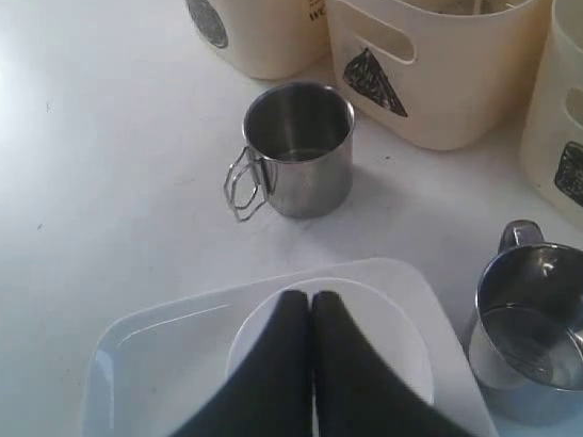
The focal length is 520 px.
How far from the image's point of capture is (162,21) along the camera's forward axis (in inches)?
24.80

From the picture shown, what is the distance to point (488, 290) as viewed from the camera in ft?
1.051

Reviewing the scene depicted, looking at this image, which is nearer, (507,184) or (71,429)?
(71,429)

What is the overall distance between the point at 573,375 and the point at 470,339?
0.068 m

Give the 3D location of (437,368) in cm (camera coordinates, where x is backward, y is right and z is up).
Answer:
(-35.4, 9.7, -9.9)

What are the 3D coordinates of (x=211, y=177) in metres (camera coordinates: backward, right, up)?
(-0.475, -0.072, 0.037)

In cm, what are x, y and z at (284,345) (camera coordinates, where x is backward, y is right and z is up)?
(-9.4, -0.1, -2.3)

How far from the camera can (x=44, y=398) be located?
0.371 m

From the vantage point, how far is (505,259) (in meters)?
0.305

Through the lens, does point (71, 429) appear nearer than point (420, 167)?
Yes

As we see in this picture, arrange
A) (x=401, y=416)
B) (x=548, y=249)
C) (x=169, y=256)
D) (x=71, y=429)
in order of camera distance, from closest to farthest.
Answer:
(x=401, y=416)
(x=548, y=249)
(x=71, y=429)
(x=169, y=256)

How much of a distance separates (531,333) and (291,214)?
0.196m

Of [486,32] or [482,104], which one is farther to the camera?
[482,104]

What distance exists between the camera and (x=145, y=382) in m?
0.370

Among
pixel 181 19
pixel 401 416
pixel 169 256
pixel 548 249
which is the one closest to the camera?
pixel 401 416

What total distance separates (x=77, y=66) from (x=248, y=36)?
225 mm

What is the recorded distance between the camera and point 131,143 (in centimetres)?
51.1

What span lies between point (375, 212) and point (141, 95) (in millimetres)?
285

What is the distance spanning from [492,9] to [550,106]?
0.276 metres

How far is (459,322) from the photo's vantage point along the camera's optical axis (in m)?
0.371

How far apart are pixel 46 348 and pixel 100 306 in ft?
0.149

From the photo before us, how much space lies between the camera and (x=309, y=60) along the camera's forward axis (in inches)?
21.32

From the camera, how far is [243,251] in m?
0.424
